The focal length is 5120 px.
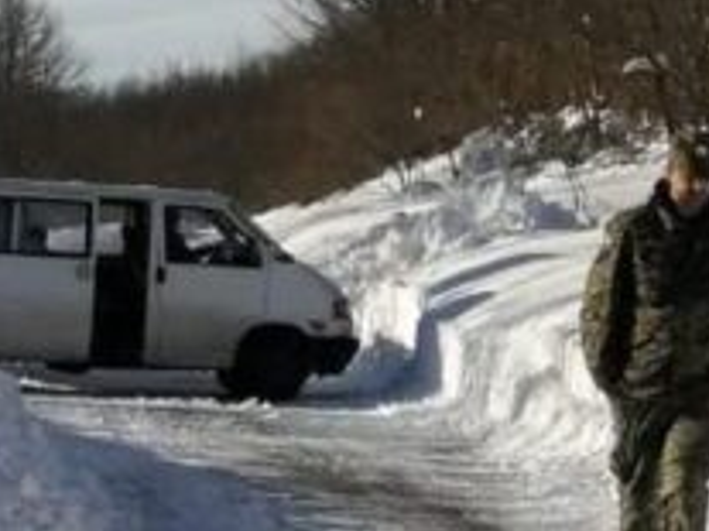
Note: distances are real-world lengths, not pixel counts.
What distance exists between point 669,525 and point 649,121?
59490mm

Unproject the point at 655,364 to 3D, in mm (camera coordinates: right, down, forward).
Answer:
(1182, 389, 20078)

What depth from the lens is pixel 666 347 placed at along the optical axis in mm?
20016

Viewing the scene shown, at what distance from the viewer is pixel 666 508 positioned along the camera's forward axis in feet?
65.2

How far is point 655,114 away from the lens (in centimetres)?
7487

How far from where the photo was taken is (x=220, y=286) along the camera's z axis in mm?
40209

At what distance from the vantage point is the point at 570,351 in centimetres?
3499

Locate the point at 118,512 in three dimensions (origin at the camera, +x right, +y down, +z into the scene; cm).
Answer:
(-114, 119, 2471)

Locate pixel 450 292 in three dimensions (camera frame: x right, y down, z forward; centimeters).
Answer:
(90, 26, 4826)

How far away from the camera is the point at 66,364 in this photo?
40195 mm

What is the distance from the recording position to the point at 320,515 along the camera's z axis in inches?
1008

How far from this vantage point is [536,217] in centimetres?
6609

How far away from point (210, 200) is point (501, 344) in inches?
133

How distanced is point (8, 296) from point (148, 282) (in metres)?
1.14

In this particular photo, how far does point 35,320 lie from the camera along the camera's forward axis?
40.0m

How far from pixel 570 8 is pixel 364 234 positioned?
10069 millimetres
